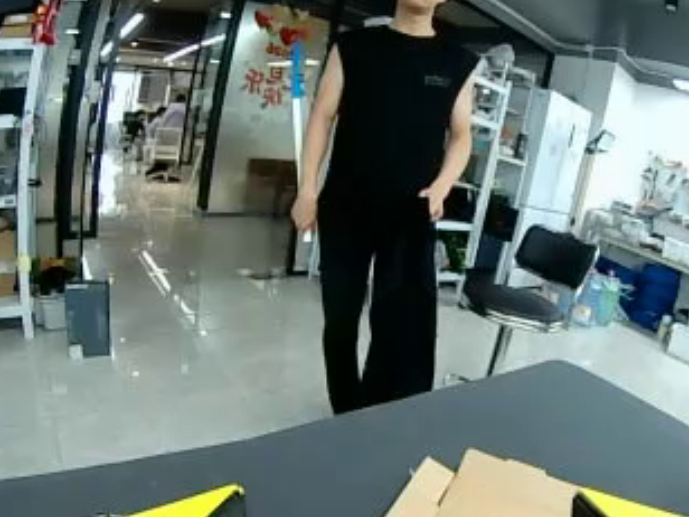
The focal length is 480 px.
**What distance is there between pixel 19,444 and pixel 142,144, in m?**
Looks like 3.546 metres.

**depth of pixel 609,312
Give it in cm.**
The camera is 342.3 centimetres from pixel 609,312.

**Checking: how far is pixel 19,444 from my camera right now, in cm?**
129.1 centimetres.

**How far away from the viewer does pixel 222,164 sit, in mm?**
It's roughly 3739 millimetres from the lens.

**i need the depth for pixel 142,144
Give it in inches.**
Its depth is about 168.0 inches.

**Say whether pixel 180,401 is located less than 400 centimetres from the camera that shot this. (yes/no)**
yes

